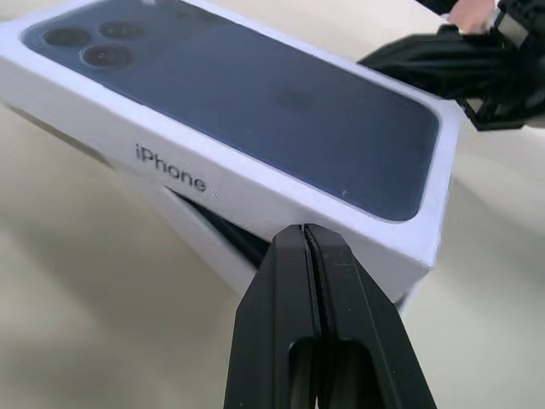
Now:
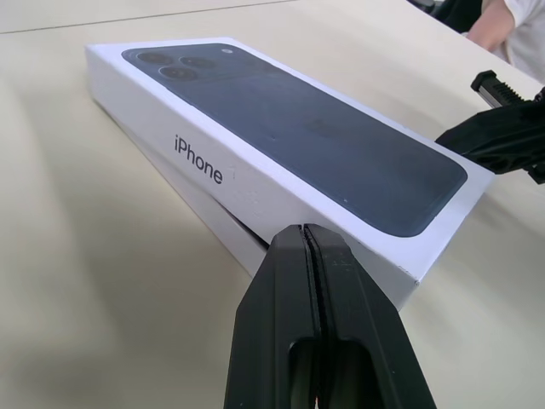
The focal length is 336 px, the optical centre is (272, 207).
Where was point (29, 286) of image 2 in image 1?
out of view
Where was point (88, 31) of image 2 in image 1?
hidden
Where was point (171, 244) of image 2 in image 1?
[148, 279]
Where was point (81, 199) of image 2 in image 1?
[43, 233]
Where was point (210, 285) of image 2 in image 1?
[193, 323]
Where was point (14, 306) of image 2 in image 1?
out of view
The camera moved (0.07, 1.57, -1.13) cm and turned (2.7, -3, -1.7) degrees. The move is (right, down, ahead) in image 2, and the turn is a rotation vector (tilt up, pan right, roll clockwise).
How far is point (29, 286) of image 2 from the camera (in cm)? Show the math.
In image 1: out of view, so can't triangulate
Depth ≈ 10.9 cm
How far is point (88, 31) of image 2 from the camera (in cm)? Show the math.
In image 1: hidden, so can't triangulate
Depth ≈ 20.6 cm
